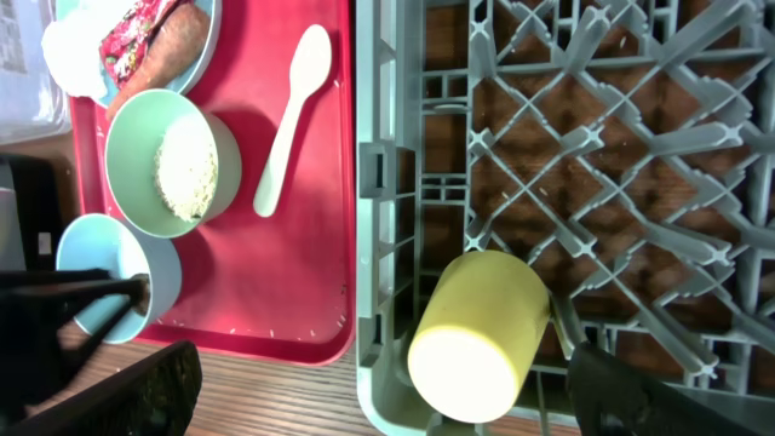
**Left/right offset of the orange stick at (x=158, y=67) with respect to the end effector? (Unit: cm)**
left 18.7

**Forward gap along the approach axis between gripper tips and the orange stick at (x=158, y=67)? (Unit: cm)**
26.8

**Looking at the wrist feed, should the fingers be moved up or down to point at the orange stick at (x=158, y=67)?**
up

